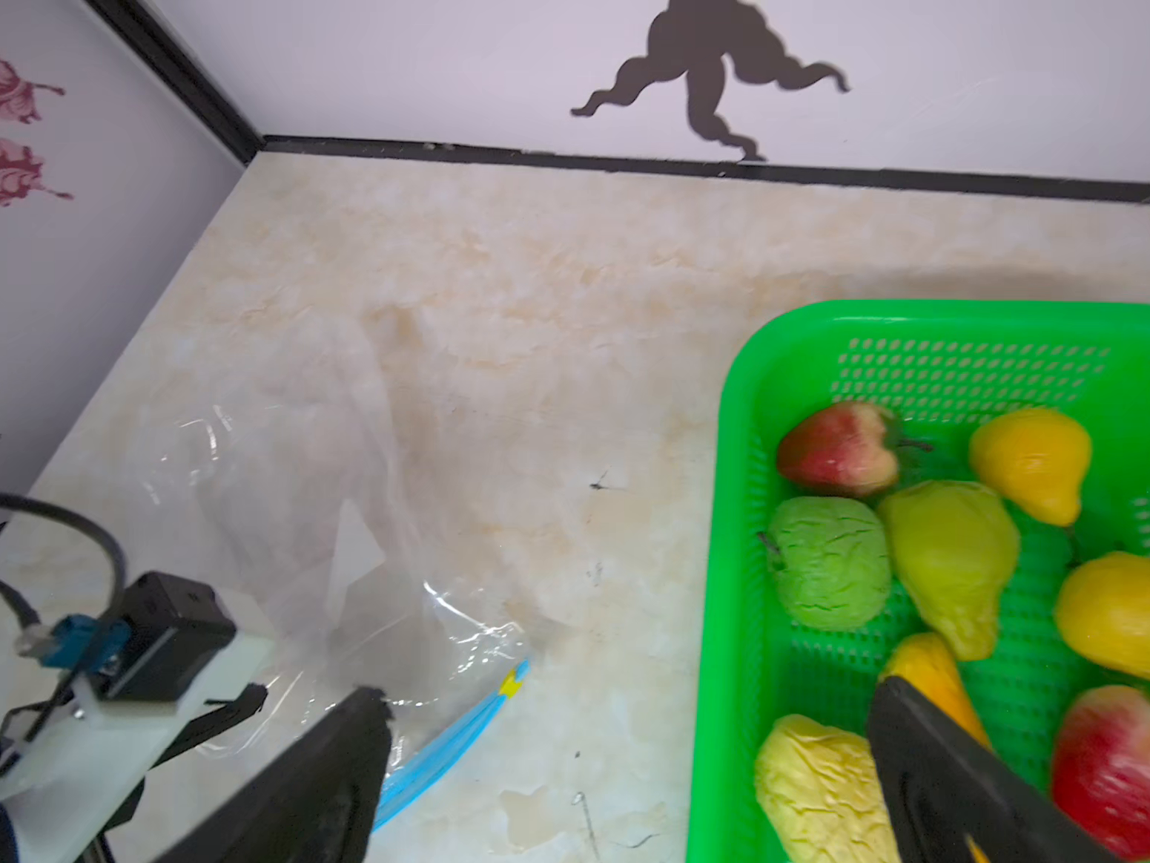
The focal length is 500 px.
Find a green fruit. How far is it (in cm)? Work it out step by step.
Position in the image: (828, 533)
Opposite edges: (773, 569), (888, 555)
Size in the image = sqrt((888 - 773)**2 + (569 - 555)**2) = 116 px
Real size ~ 5.8 cm
Distance = focal length * real size / size in the image = 500 * 5.8 / 116 = 25.0 cm
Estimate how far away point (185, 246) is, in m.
0.608
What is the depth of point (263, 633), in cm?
20.0
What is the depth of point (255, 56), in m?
0.548
